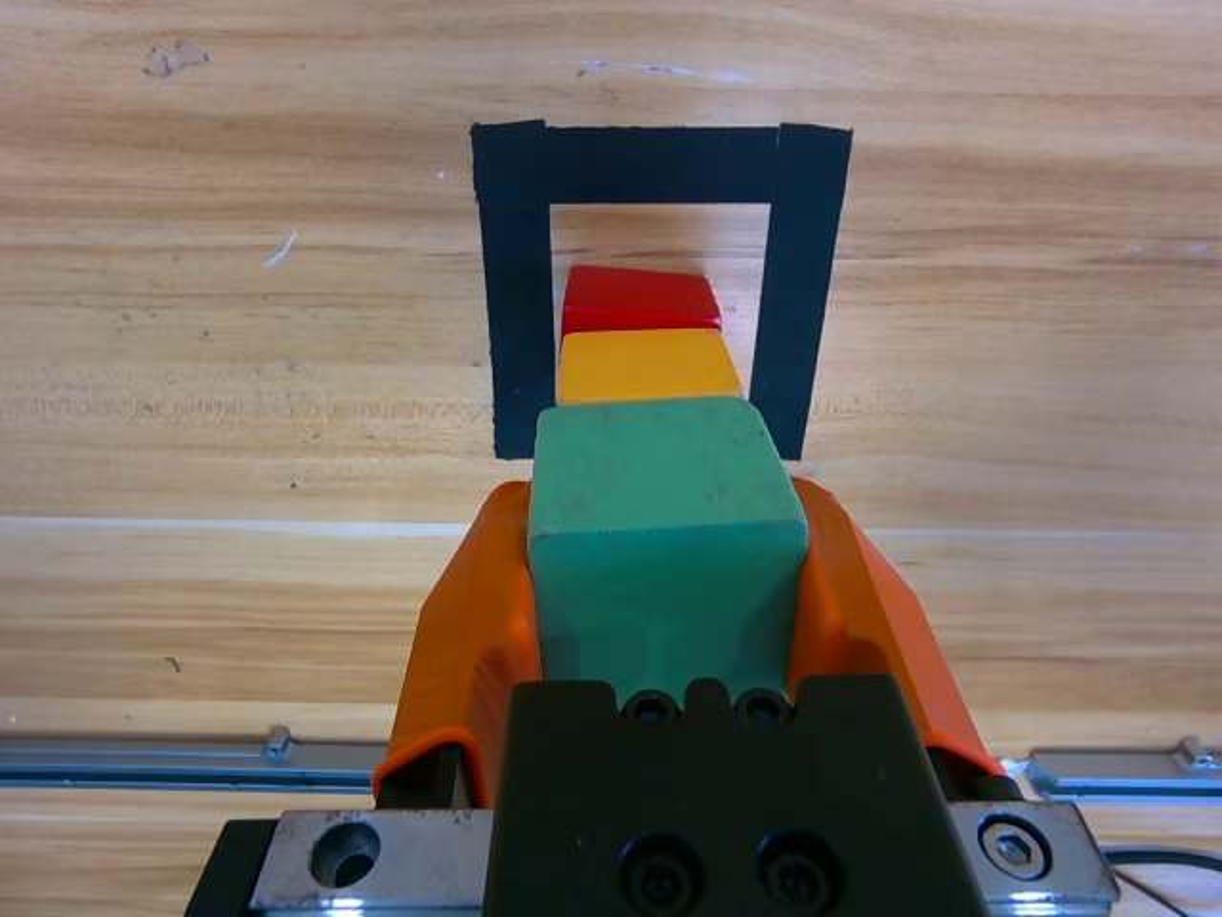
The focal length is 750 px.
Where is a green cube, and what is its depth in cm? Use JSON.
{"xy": [657, 516], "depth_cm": 11.2}
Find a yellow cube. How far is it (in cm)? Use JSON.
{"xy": [650, 363], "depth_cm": 16.0}
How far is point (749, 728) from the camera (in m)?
0.075
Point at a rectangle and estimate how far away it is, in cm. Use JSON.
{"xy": [802, 247], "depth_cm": 21.7}
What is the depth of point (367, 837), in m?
0.078
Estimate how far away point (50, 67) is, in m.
0.195
